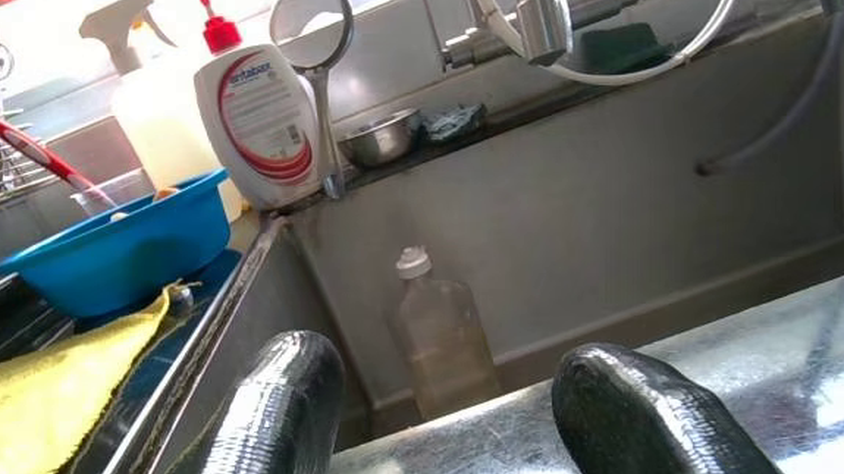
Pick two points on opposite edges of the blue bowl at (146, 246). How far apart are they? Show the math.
Physical span: about 13.4 cm
Edges: (37, 289), (224, 217)
Span in pixels = sqrt((224 - 37)^2 + (289 - 217)^2) = 200 px
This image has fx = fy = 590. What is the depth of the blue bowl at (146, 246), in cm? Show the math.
Depth = focal length * physical span / span in pixels = 590 * 13.4 / 200 = 39.5 cm
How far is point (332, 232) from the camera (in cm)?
56.9
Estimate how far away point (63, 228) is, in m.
0.587
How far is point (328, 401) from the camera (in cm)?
9.8
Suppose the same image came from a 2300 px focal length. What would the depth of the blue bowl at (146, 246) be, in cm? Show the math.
Depth = focal length * physical span / span in pixels = 2300 * 13.4 / 200 = 154.1 cm
